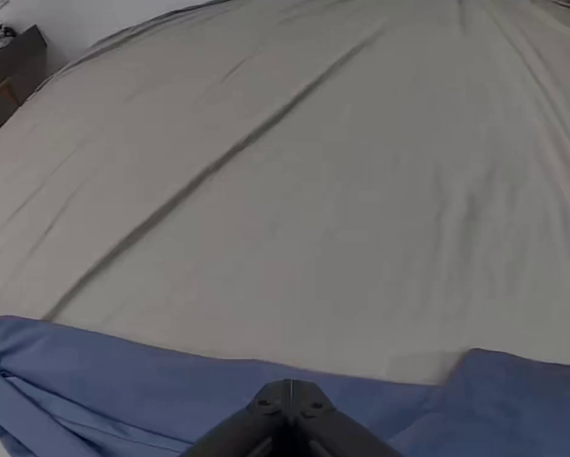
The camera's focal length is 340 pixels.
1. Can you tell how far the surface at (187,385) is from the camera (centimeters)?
23.3
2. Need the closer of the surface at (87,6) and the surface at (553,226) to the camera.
surface at (553,226)
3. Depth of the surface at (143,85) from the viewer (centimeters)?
67.2
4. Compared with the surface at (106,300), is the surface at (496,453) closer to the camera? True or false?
true
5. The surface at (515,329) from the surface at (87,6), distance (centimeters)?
176.2
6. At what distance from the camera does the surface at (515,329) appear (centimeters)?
20.8
